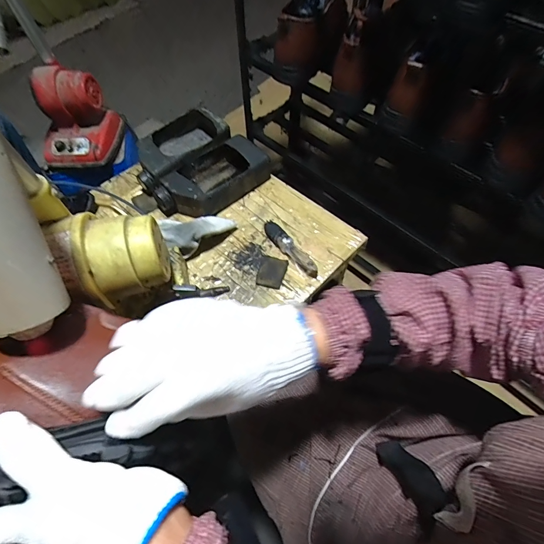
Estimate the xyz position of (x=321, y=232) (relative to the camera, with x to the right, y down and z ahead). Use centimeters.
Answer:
(9.6, -7.6, 63.2)

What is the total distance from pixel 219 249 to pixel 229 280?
7.5cm

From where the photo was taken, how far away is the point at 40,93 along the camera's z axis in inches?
32.98

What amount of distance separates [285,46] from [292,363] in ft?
2.416

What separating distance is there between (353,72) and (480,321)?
64.2 cm

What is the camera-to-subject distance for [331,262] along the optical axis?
59.0cm

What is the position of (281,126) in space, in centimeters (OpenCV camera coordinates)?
(3.3, -49.3, 110.6)

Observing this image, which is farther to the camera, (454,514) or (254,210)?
(254,210)

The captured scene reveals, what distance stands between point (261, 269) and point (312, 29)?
20.75 inches

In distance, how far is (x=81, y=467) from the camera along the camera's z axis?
23.5cm

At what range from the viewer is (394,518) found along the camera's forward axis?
0.325 m

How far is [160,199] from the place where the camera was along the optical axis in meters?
0.630

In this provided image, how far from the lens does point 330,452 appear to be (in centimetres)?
44.2

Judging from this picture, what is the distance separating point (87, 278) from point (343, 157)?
3.400ft

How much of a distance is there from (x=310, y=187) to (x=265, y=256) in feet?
2.442

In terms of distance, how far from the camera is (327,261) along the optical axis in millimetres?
593

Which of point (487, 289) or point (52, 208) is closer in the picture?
point (487, 289)

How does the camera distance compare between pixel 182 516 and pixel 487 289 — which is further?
pixel 487 289

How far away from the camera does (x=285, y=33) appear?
2.305 ft

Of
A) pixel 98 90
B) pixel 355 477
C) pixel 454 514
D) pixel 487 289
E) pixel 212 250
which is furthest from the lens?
pixel 98 90

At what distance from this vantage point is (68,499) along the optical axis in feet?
0.739

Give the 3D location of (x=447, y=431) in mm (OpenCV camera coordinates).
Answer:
(220, 200, 410)

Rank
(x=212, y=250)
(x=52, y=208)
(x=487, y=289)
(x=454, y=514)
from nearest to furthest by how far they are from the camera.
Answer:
(x=454, y=514) → (x=487, y=289) → (x=52, y=208) → (x=212, y=250)
